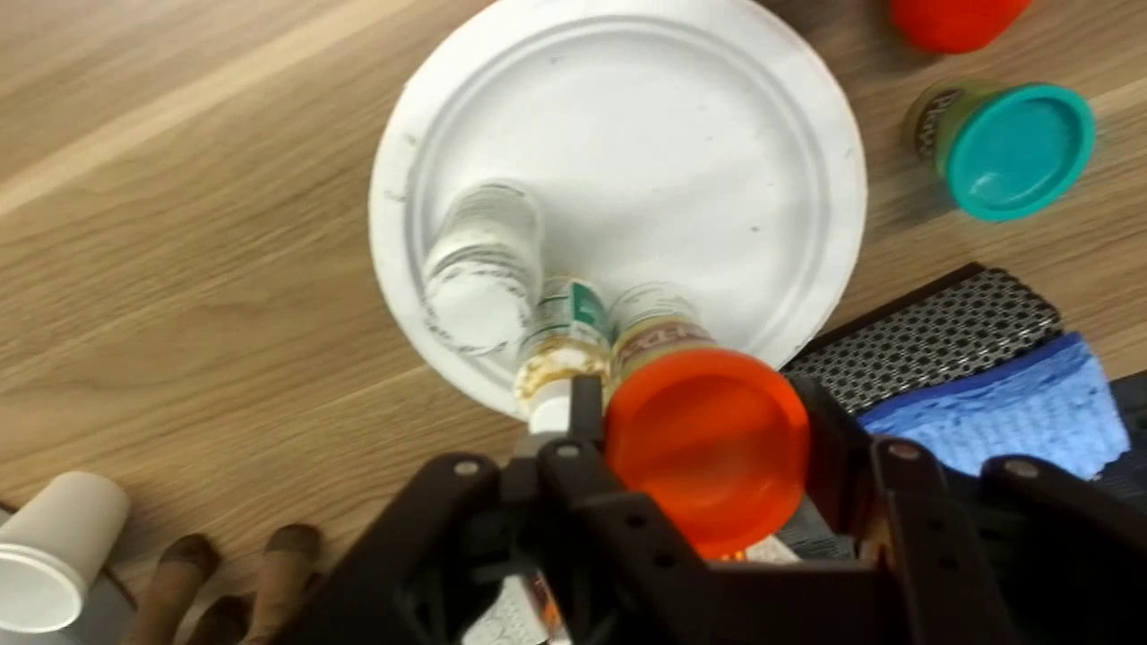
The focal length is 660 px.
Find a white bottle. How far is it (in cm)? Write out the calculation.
Location: (484, 261)
Edges: (423, 270), (542, 267)
Span in the image = √((542 - 423)² + (270 - 267)²) = 119 px
Real span ≈ 4.4 cm
Depth = focal length × real span / span in the image = 660 × 4.4 / 119 = 24.4 cm
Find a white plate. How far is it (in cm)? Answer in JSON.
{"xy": [659, 110], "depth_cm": 28.3}
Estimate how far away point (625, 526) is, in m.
0.095
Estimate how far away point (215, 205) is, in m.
0.302
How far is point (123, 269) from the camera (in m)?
0.317
